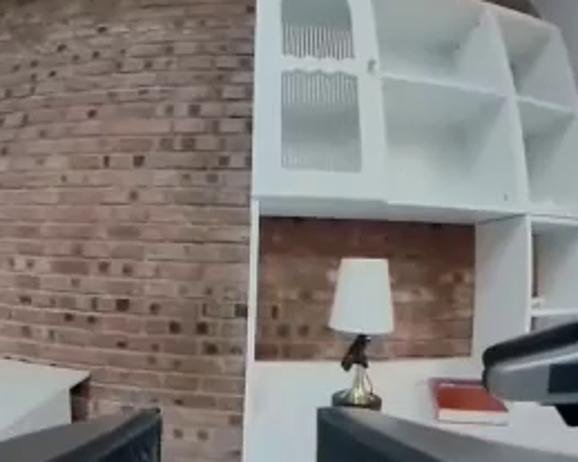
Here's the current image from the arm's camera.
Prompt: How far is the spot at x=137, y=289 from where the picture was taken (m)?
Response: approximately 0.985 m

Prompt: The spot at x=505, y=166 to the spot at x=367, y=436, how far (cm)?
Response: approximately 101.1 cm

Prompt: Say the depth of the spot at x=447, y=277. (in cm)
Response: approximately 110.0 cm

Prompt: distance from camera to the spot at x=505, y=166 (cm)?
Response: approximately 87.9 cm

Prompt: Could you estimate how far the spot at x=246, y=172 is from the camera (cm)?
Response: approximately 106.0 cm

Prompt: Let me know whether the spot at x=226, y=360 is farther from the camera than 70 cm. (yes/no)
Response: yes

